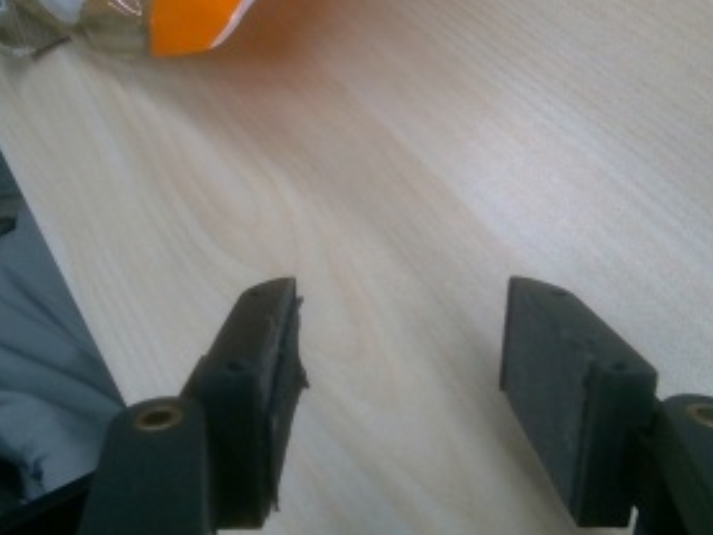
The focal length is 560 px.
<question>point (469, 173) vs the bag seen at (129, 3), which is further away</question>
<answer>I think the bag seen at (129, 3).</answer>
